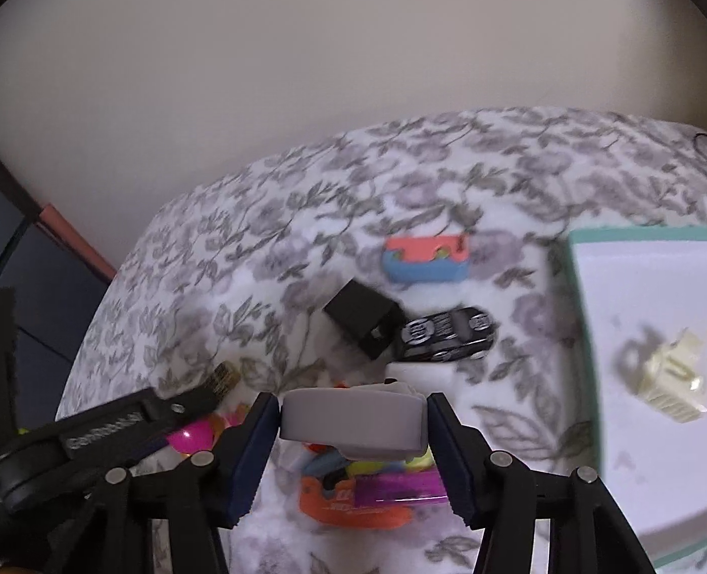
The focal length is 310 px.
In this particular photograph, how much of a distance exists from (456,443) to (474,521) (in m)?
0.026

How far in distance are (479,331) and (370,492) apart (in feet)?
0.398

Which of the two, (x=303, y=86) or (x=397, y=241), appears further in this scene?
(x=303, y=86)

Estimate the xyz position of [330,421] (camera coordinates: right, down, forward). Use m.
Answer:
(-0.008, 0.046, 0.100)

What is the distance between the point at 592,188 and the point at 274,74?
50.7cm

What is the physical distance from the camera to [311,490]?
16.4 centimetres

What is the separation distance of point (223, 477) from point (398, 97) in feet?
1.703

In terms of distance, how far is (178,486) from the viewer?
2.17 inches

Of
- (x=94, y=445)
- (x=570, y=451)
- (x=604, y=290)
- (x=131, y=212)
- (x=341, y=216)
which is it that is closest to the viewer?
(x=94, y=445)

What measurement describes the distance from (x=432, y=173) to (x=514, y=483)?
0.330 meters

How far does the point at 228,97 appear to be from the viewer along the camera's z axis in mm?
494

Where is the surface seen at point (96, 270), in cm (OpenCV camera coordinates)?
(-131.0, -12.4, 119.4)

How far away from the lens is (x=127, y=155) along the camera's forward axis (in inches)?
25.79

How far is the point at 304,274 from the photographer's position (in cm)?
31.3

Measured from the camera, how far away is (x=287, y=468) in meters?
0.200

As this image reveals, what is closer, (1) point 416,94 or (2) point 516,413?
(2) point 516,413

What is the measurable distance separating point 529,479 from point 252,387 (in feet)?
0.800

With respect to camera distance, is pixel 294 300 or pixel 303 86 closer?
pixel 294 300

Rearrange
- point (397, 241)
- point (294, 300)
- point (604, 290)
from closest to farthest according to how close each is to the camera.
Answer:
point (604, 290)
point (397, 241)
point (294, 300)

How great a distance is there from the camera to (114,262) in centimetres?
123.2

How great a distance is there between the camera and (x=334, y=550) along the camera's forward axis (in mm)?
150

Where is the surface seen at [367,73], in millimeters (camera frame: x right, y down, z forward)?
(24, -342, 411)

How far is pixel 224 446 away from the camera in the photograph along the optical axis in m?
0.076
